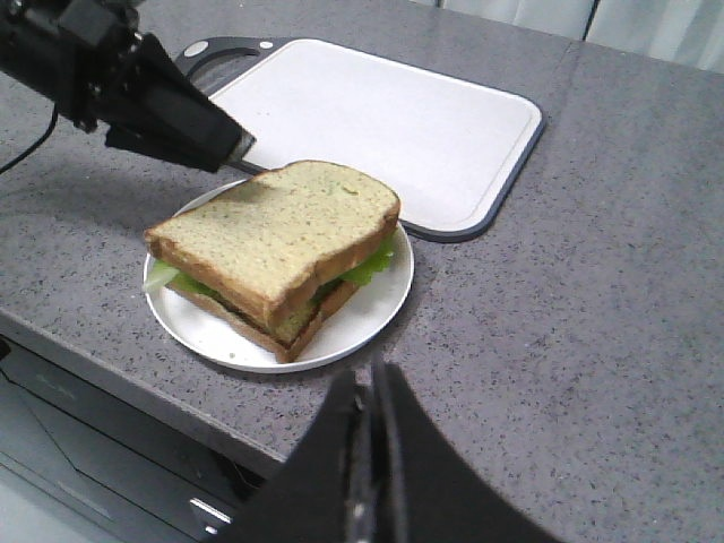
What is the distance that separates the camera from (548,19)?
2.313 ft

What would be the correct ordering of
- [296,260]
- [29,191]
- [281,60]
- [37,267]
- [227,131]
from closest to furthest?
1. [296,260]
2. [227,131]
3. [37,267]
4. [29,191]
5. [281,60]

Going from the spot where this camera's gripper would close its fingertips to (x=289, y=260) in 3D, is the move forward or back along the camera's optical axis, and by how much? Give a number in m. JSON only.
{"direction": "forward", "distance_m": 0.204}

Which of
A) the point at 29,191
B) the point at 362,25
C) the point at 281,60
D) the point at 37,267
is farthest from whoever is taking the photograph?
the point at 362,25

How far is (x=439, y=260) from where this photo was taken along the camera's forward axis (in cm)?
42.1

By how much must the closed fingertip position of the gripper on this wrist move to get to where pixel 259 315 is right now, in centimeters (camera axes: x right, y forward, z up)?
(-5.5, 17.8, 0.2)

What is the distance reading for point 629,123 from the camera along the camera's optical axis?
1.864 ft

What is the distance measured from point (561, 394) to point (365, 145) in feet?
0.913

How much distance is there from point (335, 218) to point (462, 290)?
0.113 m

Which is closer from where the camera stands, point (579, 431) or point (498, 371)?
point (579, 431)

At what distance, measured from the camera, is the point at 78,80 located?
0.309 meters

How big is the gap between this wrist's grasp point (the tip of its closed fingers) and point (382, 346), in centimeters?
24.8

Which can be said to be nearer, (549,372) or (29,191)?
(549,372)

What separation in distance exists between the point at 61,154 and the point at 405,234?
12.55 inches

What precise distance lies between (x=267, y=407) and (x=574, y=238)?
27.3 cm

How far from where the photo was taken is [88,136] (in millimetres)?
517

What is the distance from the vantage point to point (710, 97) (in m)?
0.612

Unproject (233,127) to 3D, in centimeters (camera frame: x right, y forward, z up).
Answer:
(-7.7, 34.5, 8.1)

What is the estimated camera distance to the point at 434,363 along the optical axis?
1.167 ft

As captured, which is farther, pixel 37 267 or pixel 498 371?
pixel 37 267

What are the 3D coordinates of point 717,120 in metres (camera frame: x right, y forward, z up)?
(0.370, 0.578, 0.142)

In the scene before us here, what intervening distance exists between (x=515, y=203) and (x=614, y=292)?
0.366 feet

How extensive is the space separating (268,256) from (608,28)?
0.576 m

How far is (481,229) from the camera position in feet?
1.434

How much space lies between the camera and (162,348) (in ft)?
1.168

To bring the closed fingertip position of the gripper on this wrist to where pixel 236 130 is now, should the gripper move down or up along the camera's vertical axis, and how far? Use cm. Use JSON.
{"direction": "up", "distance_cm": 11.1}

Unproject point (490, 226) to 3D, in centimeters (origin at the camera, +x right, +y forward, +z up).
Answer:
(10.6, 45.0, 2.5)
